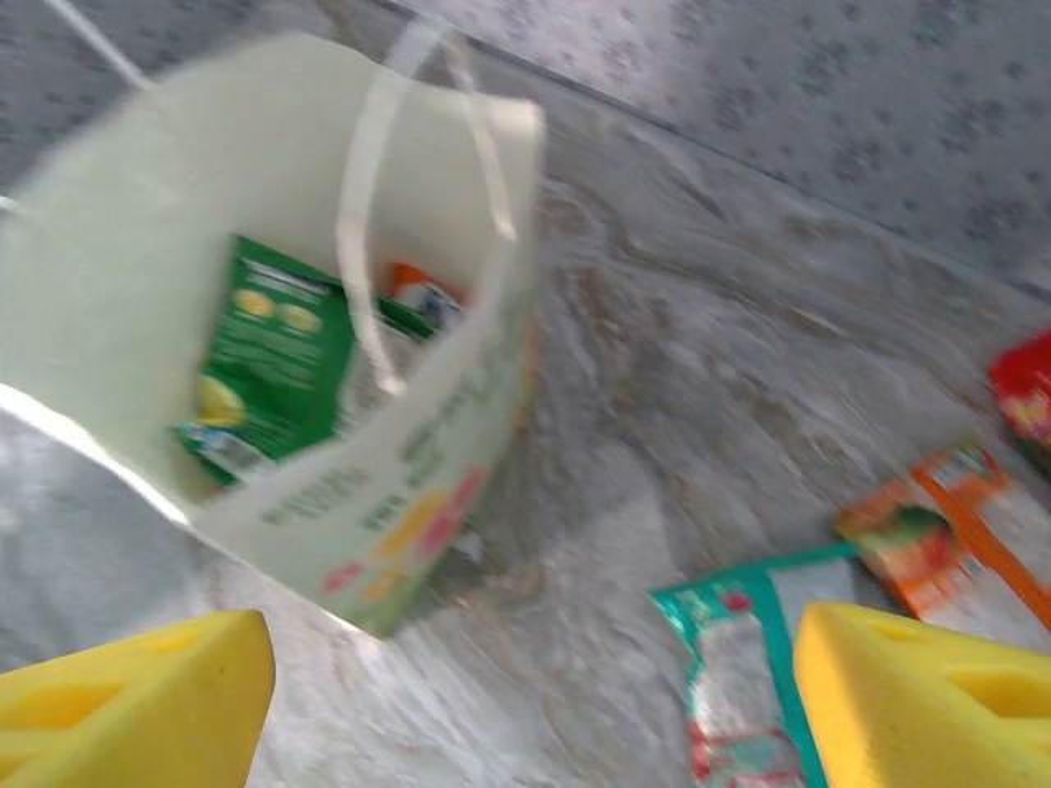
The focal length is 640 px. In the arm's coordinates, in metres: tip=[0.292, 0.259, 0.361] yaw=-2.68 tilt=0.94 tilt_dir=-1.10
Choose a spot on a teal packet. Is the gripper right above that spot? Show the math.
Teal packet: at (734, 619)
Spot straight below the gripper: (539, 718)
Offset right in the picture ≈ 0.116 m
Offset up in the picture ≈ 0.049 m
Picture right, in the arm's axes = (cos(yaw), sin(yaw)) = (cos(-2.68), sin(-2.68)) = (-0.895, -0.445)
Picture up, in the arm's axes = (-sin(yaw), cos(yaw)) = (0.445, -0.895)
Move = offset right × picture right + offset up × picture up = 0.116 × (-0.895, -0.445) + 0.049 × (0.445, -0.895) = (-0.082, -0.095) m
Target = tip + move = (0.292, 0.259) + (-0.082, -0.095) = (0.210, 0.164) m
Distance to move = √((-0.082)² + (-0.095)²) = 0.125 m
Lined up (within 0.02 m)? 0.125 ≥ 0.02, so no
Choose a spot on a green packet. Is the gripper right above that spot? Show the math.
Green packet: at (283, 384)
Spot straight below the gripper: (539, 718)
Offset right in the picture ≈ -0.134 m
Offset up in the picture ≈ 0.158 m
Picture right, in the arm's axes = (cos(yaw), sin(yaw)) = (cos(-2.68), sin(-2.68)) = (-0.895, -0.445)
Picture up, in the arm's axes = (-sin(yaw), cos(yaw)) = (0.445, -0.895)
Move = offset right × picture right + offset up × picture up = -0.134 × (-0.895, -0.445) + 0.158 × (0.445, -0.895) = (0.190, -0.082) m
Target = tip + move = (0.292, 0.259) + (0.190, -0.082) = (0.482, 0.177) m
Distance to move = √(0.190² + (-0.082)²) = 0.207 m
Lined up (within 0.02 m)? 0.207 ≥ 0.02, so no
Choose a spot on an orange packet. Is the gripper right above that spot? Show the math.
Orange packet: at (954, 534)
Spot straight below the gripper: (539, 718)
Offset right in the picture ≈ 0.272 m
Offset up in the picture ≈ 0.102 m
Picture right, in the arm's axes = (cos(yaw), sin(yaw)) = (cos(-2.68), sin(-2.68)) = (-0.895, -0.445)
Picture up, in the arm's axes = (-sin(yaw), cos(yaw)) = (0.445, -0.895)
Move = offset right × picture right + offset up × picture up = 0.272 × (-0.895, -0.445) + 0.102 × (0.445, -0.895) = (-0.198, -0.212) m
Target = tip + move = (0.292, 0.259) + (-0.198, -0.212) = (0.094, 0.047) m
Distance to move = √((-0.198)² + (-0.212)²) = 0.290 m
Lined up (within 0.02 m)? 0.290 ≥ 0.02, so no
